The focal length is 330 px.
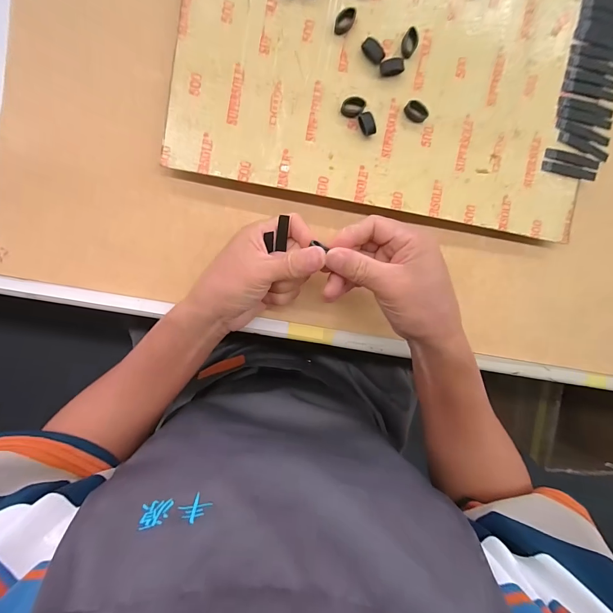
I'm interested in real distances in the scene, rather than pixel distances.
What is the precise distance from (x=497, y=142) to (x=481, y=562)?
1.127 ft

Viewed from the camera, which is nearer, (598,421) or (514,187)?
(514,187)

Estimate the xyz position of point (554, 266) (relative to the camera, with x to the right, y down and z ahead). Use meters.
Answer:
(0.255, -0.042, 0.349)

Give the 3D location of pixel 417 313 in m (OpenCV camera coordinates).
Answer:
(0.081, 0.005, 0.248)

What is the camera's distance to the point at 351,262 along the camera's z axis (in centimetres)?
25.6

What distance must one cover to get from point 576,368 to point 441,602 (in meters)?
0.309

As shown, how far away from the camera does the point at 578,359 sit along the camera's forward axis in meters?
0.371

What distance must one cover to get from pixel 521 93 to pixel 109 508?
0.474 m

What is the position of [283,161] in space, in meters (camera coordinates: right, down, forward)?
(-0.021, -0.132, 0.301)

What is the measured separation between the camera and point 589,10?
319mm

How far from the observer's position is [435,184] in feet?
1.045

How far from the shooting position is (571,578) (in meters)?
0.226

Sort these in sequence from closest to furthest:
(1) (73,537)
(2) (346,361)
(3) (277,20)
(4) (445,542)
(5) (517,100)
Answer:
(1) (73,537), (4) (445,542), (3) (277,20), (5) (517,100), (2) (346,361)

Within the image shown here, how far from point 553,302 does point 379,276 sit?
23.0 cm

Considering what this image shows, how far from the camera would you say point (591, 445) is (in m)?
0.953

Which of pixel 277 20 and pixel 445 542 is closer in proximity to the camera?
pixel 445 542

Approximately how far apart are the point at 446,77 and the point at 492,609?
1.300 ft

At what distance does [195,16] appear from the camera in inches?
11.14

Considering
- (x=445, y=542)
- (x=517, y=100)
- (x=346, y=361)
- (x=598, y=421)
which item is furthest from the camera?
(x=598, y=421)

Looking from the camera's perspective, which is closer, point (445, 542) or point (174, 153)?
point (445, 542)

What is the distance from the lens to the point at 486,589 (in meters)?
0.186

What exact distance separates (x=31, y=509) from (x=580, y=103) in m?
0.562

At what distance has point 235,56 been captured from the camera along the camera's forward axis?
0.290 m
